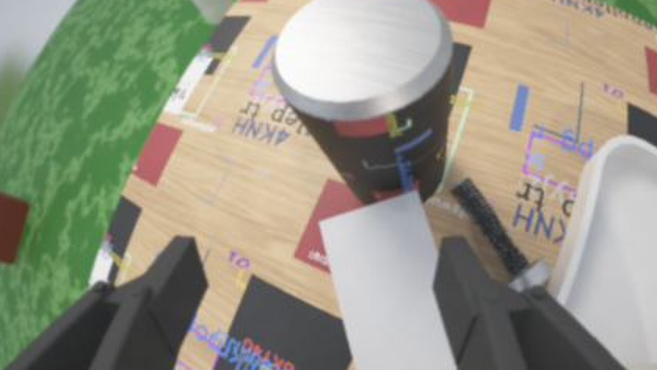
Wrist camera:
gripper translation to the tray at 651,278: 8.3 inches right, 1.6 inches down, 0.7 inches forward
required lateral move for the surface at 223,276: left
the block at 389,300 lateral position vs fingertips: 1.2 inches right
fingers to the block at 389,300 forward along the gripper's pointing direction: 0.7 inches
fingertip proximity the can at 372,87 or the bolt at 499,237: the can
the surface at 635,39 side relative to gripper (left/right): right
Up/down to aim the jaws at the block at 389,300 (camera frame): down
